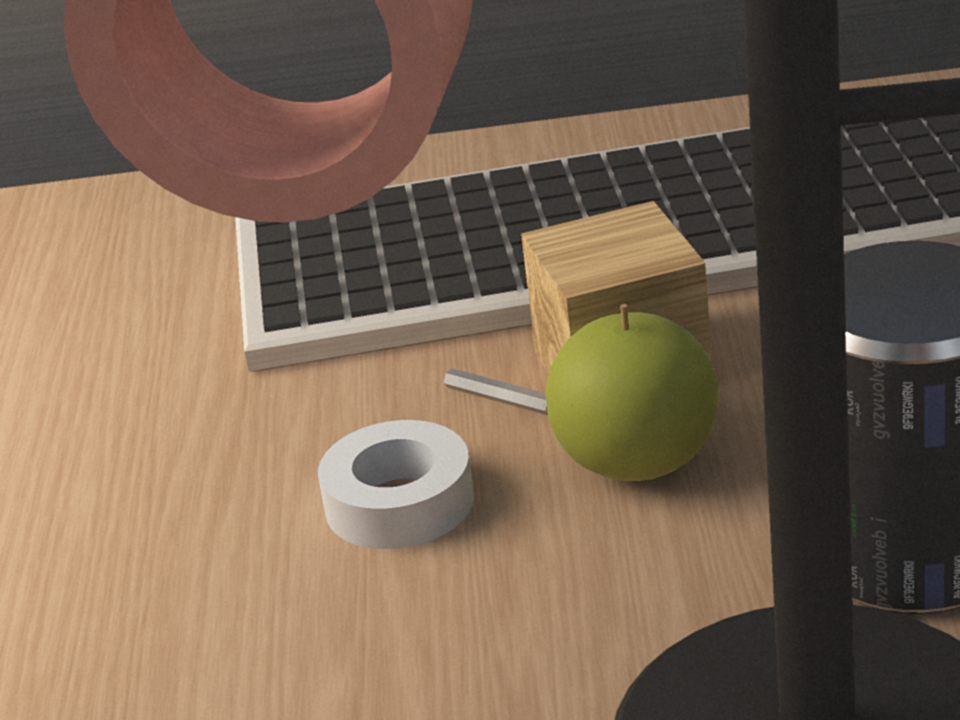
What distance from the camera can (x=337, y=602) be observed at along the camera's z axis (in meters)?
0.755

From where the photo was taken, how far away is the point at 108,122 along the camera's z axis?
56.8 centimetres

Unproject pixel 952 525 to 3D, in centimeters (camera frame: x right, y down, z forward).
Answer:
(15.7, 5.5, 68.8)

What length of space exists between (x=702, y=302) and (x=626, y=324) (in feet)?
0.204

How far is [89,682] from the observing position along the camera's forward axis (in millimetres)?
733

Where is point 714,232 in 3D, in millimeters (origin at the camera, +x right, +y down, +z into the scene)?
(104, -57, 921)

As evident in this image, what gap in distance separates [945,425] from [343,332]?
308 millimetres

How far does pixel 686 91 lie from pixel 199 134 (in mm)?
625

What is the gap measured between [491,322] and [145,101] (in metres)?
0.346

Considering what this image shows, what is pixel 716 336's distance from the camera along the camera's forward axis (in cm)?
87.8

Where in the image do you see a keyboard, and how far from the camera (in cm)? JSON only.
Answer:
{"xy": [476, 222], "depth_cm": 95.2}

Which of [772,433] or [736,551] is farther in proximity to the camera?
[736,551]

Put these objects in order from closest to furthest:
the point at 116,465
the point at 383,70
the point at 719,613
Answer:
the point at 719,613 → the point at 116,465 → the point at 383,70

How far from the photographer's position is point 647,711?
666mm

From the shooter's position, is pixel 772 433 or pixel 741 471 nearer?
pixel 772 433

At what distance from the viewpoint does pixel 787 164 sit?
1.746ft

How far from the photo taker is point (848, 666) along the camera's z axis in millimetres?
627

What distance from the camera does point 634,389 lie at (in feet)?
2.491
